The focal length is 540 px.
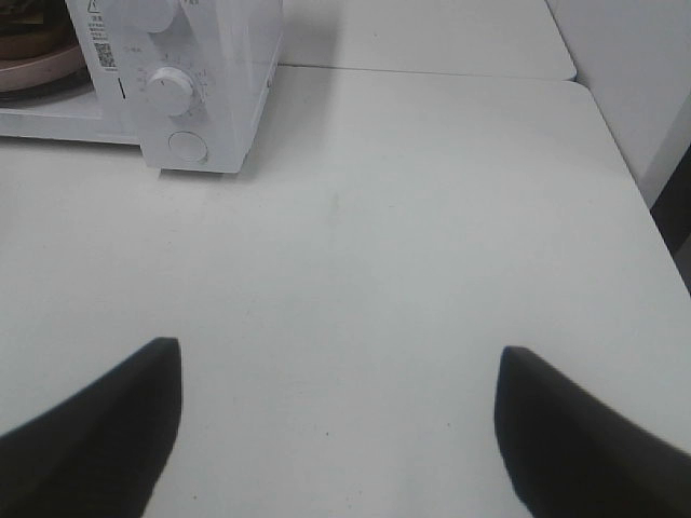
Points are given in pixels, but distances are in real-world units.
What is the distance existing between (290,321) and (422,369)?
0.354 feet

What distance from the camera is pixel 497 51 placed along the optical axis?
0.719 m

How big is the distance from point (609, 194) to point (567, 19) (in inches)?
13.01

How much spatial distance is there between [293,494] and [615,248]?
348 millimetres

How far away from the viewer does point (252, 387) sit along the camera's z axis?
385 mm

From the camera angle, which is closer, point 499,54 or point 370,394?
point 370,394

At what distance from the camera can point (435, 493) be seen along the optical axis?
33.8cm

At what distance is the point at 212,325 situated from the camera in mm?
420

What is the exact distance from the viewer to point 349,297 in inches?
17.38

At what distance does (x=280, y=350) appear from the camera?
16.00 inches

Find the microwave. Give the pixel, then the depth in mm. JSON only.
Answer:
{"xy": [215, 66], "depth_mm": 441}

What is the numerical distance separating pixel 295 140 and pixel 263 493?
360 mm

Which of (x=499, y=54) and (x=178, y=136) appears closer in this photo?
(x=178, y=136)

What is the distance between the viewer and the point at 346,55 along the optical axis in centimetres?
70.6

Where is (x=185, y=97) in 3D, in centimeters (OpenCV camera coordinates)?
(-13.2, -11.6, 44.6)

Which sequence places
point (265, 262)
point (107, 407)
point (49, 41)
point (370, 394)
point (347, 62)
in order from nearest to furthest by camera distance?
point (107, 407), point (370, 394), point (265, 262), point (49, 41), point (347, 62)

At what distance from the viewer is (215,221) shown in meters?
0.497

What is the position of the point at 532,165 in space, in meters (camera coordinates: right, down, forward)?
(0.195, -0.076, 0.565)
